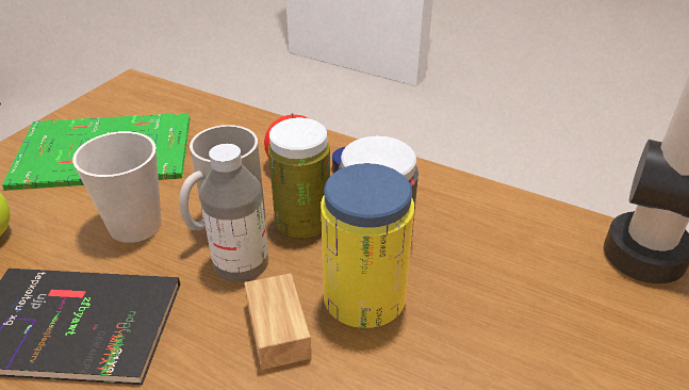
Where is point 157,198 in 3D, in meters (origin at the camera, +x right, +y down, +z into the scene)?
(-0.214, 0.005, 0.713)

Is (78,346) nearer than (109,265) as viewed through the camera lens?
Yes

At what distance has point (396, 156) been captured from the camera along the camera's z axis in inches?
25.86

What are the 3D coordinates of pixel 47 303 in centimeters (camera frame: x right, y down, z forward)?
(-30.1, 11.0, 63.3)

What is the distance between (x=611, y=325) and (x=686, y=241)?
140 mm

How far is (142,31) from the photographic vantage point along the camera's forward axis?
2.63m

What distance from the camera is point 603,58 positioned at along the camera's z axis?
8.097 feet

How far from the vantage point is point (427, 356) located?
595mm

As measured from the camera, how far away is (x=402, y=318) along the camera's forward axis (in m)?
0.63

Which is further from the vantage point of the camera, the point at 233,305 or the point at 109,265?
the point at 109,265

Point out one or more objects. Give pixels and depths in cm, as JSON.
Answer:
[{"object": "block", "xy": [277, 321], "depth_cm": 58.7}, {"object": "book", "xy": [64, 136], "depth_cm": 87.8}, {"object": "cup", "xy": [126, 191], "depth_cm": 66.7}, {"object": "bottle", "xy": [233, 216], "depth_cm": 61.6}]

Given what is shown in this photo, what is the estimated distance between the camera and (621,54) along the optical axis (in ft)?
8.17

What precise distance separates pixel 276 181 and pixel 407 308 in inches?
7.75

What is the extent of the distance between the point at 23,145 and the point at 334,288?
0.53 metres

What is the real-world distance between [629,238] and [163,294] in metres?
0.51

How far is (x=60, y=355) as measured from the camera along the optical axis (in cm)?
58.2

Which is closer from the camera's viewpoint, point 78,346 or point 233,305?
point 78,346

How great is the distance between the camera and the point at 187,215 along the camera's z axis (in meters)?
0.67
